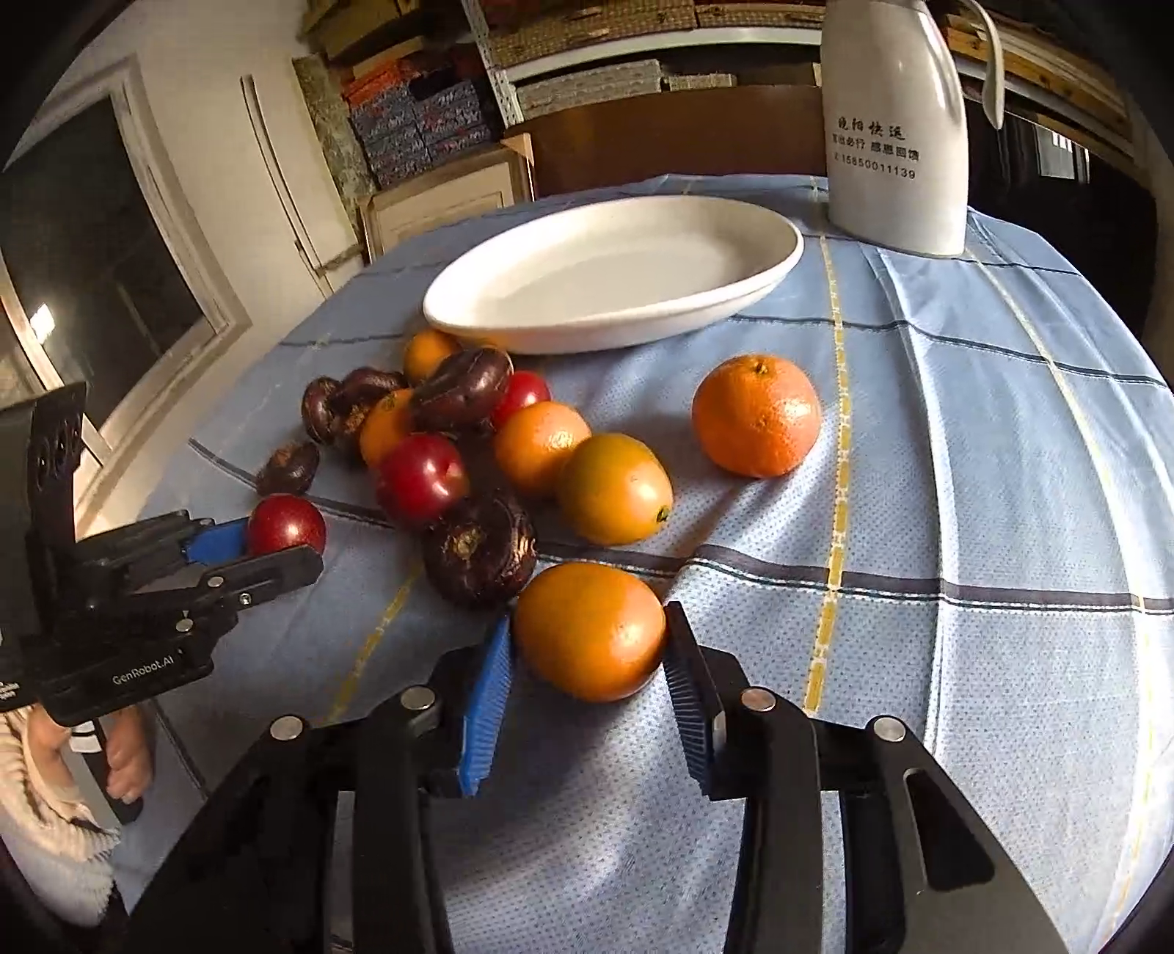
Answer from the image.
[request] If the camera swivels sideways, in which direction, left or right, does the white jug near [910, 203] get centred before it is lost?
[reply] right
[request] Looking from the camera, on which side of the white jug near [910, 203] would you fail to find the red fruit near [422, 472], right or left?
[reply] right
